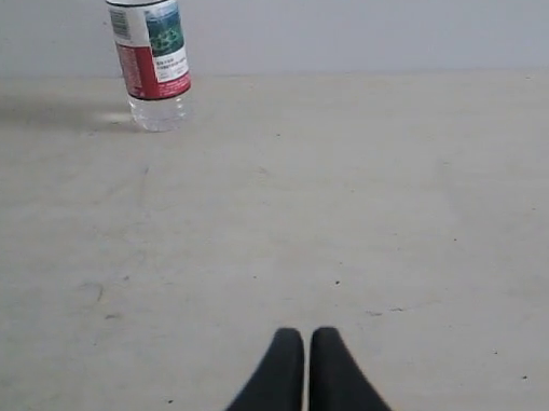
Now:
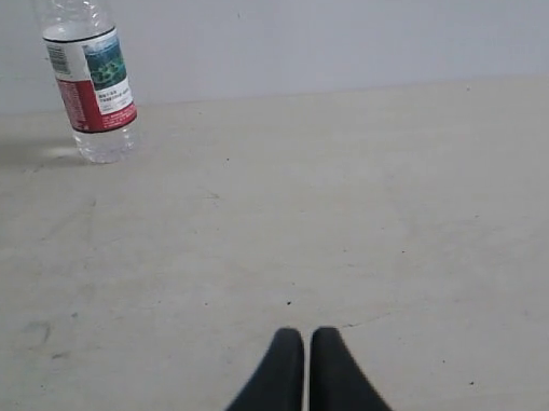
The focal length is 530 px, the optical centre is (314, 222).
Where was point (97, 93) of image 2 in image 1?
[155, 60]
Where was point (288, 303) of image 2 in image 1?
[336, 282]
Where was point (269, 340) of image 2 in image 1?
[316, 317]
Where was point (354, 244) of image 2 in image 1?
[404, 228]
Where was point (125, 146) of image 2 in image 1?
[178, 115]
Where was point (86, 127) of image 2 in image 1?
[142, 94]
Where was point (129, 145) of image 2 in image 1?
[182, 114]
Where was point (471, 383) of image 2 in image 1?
[524, 377]
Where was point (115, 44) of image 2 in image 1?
[175, 12]
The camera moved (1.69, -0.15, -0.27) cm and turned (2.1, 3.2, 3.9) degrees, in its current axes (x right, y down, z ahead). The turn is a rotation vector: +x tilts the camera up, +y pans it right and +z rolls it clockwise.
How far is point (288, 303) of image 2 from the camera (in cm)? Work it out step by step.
In image 1: (336, 282)
Lens distortion: small
Corrected for the turn = (336, 282) rotated by (-2.1, -3.2, -3.9) degrees = (311, 301)
Parallax in x = 311 - 288 = 23 px
Pixels from centre = 311 - 314 = -3 px
Depth = (focal length · move right - pixels from centre · move ahead) / parallax = (530 · 1.69 - (-3) · (-0.27)) / 23 = (895.7 - 0.81) / 23 = 894.89 / 23 = 38.9 cm
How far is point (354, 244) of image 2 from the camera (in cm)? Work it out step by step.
In image 1: (404, 228)
Lens distortion: small
Corrected for the turn = (404, 228) rotated by (-2.1, -3.2, -3.9) degrees = (375, 242)
Parallax in x = 375 - 354 = 21 px
Pixels from centre = 375 - 314 = 61 px
Depth = (focal length · move right - pixels from centre · move ahead) / parallax = (530 · 1.69 - 61 · (-0.27)) / 21 = (895.7 - (-16.47)) / 21 = 912.17 / 21 = 43.4 cm
